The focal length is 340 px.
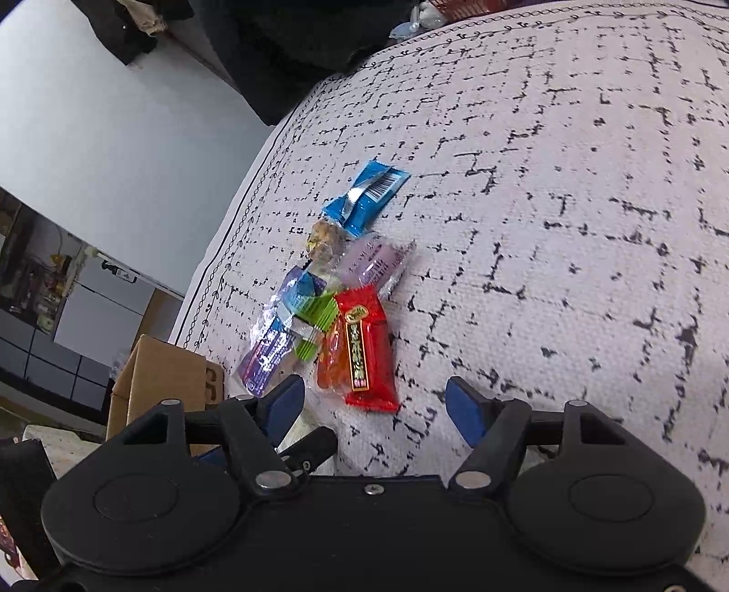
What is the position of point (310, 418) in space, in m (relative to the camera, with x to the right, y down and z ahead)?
(-0.041, 0.075, 0.205)

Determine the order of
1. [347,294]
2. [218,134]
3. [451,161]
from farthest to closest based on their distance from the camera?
[218,134] > [451,161] > [347,294]

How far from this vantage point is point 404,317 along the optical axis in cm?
18.7

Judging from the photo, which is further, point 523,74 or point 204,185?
point 204,185

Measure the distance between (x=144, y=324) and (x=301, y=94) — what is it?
223.6 cm

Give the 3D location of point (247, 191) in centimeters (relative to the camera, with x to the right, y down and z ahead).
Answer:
(-18.9, -16.3, 46.2)

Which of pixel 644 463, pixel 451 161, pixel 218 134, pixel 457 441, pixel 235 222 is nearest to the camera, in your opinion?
pixel 644 463

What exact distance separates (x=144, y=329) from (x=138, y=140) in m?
1.522

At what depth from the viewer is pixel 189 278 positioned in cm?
124.5

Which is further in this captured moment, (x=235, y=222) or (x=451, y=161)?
(x=235, y=222)

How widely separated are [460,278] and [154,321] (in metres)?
2.416

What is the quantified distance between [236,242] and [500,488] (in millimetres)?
435

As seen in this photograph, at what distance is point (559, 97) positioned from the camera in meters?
0.169

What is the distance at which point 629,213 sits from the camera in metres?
0.121

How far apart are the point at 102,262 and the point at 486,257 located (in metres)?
1.702

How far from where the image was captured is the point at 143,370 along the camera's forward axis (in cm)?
23.9

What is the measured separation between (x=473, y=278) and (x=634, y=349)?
87 millimetres

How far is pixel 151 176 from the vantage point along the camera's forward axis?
1050mm

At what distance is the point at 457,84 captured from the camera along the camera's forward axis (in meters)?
0.247

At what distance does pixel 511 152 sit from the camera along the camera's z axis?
181 mm

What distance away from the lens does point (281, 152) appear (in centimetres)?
43.3

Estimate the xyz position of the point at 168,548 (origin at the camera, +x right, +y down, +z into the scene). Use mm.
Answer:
(-31, 37, 33)

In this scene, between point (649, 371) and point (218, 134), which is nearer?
point (649, 371)
